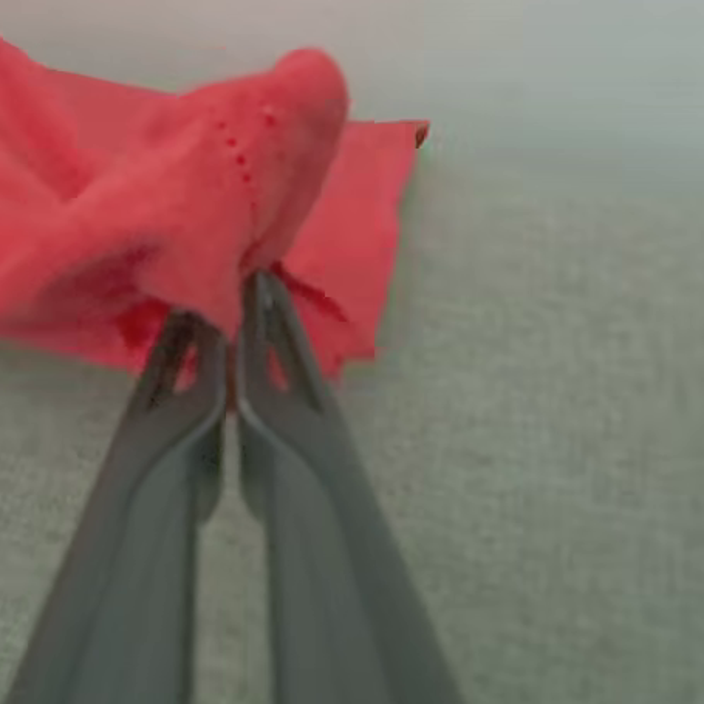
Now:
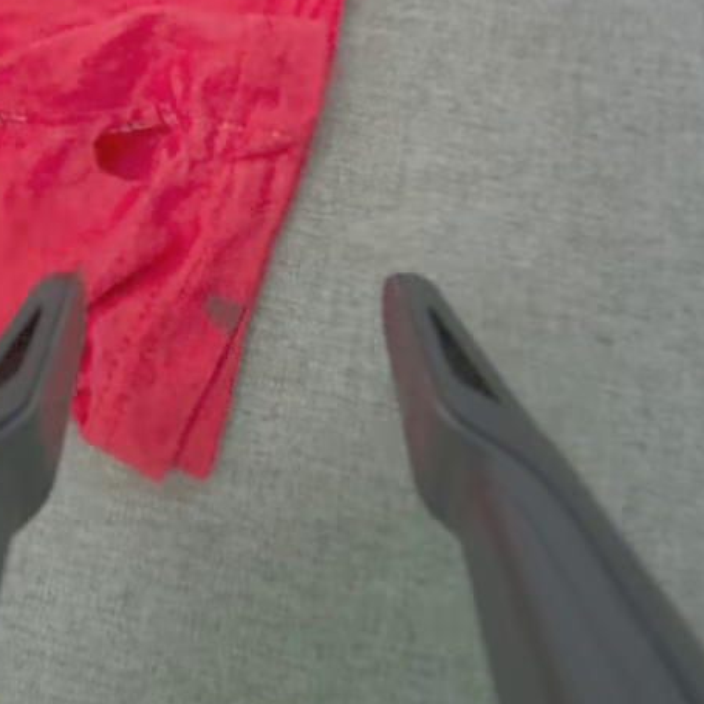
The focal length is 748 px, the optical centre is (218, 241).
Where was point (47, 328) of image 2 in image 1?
moved
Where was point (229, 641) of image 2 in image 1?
out of view
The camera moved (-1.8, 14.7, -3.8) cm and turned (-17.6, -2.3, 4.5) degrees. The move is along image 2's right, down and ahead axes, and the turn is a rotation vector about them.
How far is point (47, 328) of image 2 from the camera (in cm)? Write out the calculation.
Same point in image 1: it moved, so can't triangulate
Depth: about 9.3 cm
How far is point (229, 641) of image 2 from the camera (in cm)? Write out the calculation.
Same point in image 1: out of view, so can't triangulate
Depth: about 14.3 cm
